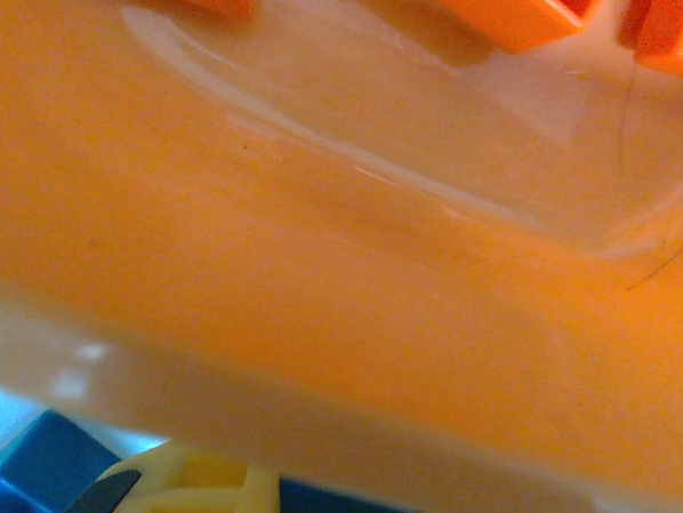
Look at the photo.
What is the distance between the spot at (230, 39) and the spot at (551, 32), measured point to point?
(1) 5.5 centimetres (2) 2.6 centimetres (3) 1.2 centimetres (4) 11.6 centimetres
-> (1) 5.5 centimetres
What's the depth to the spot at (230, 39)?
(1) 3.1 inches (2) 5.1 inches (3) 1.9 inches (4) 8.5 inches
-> (1) 3.1 inches
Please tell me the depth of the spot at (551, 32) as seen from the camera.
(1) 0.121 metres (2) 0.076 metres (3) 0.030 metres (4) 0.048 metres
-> (2) 0.076 metres
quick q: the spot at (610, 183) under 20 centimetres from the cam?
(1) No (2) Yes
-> (2) Yes
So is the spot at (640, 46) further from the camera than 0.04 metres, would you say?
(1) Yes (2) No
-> (1) Yes
